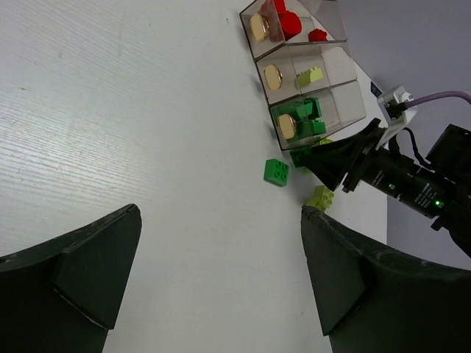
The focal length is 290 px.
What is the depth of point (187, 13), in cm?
40.1
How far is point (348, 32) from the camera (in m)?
0.64
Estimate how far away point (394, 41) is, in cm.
64.6
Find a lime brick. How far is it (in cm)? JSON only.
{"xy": [319, 198], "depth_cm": 52.9}
